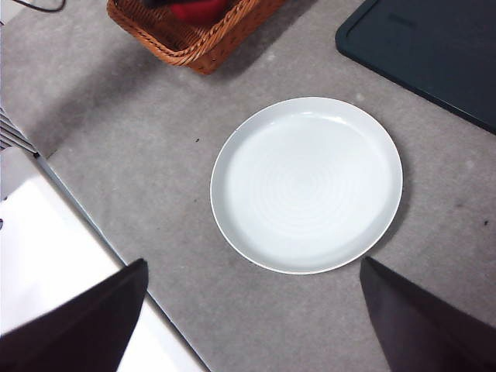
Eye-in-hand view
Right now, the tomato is 0.420 meters from the gripper tips.
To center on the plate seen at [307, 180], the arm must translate right.
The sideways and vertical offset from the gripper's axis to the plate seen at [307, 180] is 0.053 meters right and 0.051 meters down.
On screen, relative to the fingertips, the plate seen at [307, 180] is higher.
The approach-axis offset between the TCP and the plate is 0.226 meters.
